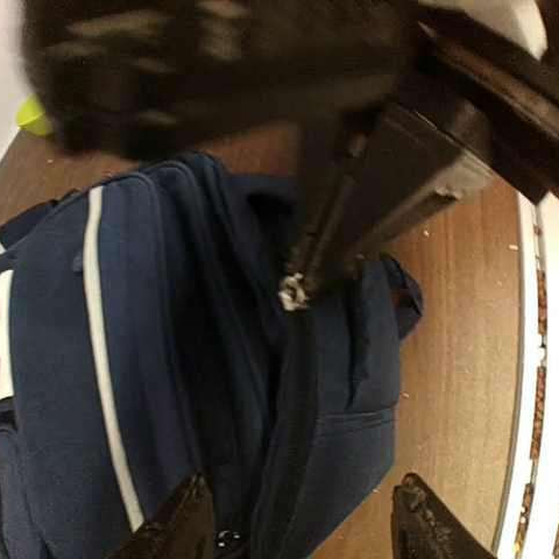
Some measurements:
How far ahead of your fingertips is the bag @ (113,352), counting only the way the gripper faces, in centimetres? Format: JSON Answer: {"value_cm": 9.2}
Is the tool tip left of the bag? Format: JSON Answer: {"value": false}
